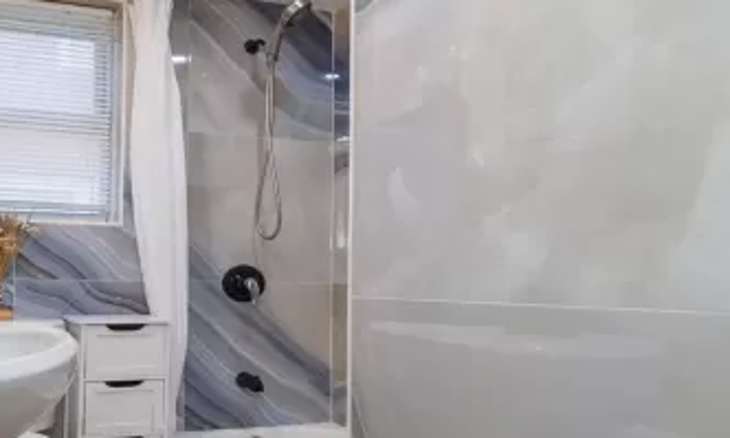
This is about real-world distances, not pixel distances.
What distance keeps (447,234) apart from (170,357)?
1472 mm

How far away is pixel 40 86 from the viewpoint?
7.25 ft

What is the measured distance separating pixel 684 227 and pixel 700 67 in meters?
0.15

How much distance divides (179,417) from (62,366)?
160cm

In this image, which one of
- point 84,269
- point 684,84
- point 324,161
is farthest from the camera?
point 324,161

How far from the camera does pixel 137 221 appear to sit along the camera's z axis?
2.23 meters

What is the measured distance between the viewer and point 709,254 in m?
0.70

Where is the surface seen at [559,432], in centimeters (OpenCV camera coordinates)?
(21, 26, 81)

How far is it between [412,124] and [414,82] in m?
0.07

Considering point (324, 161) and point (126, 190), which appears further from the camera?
point (324, 161)

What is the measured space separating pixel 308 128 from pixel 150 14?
2.71 feet

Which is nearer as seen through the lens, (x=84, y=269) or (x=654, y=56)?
(x=654, y=56)

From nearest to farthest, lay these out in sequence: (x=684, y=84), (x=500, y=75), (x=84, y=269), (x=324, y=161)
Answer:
(x=684, y=84)
(x=500, y=75)
(x=84, y=269)
(x=324, y=161)

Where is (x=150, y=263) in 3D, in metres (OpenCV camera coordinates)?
(-0.82, 0.17, 2.20)

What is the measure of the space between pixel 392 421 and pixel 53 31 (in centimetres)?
207

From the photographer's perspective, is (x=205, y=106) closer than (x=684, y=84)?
No

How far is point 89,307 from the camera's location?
85.5 inches

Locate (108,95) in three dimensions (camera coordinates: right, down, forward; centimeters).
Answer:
(-106, -52, 237)

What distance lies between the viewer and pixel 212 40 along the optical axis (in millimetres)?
2543

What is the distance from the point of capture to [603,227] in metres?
0.79

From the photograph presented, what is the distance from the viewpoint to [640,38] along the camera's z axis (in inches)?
30.5

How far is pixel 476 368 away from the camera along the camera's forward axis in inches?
36.1

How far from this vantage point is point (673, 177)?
0.74 metres
